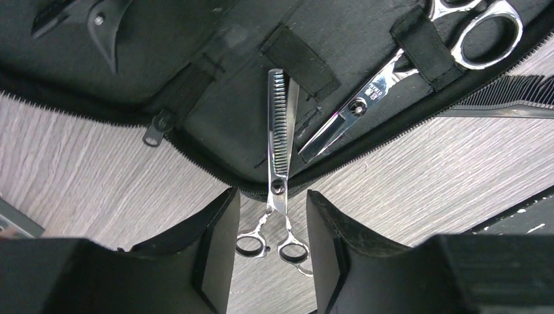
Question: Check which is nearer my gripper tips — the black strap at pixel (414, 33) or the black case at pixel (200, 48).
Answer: the black case

